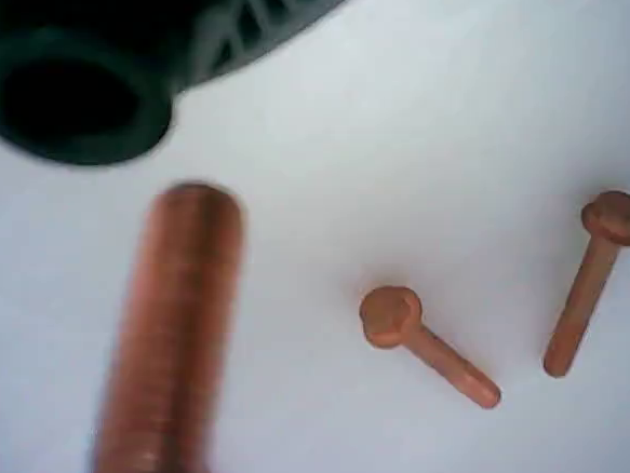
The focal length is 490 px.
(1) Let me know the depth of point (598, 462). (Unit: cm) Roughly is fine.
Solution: 21 centimetres or so.
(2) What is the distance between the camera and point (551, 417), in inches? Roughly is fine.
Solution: 9 inches, roughly.
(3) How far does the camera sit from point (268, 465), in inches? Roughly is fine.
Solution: 9 inches from the camera.
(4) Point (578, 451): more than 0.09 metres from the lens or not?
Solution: Yep
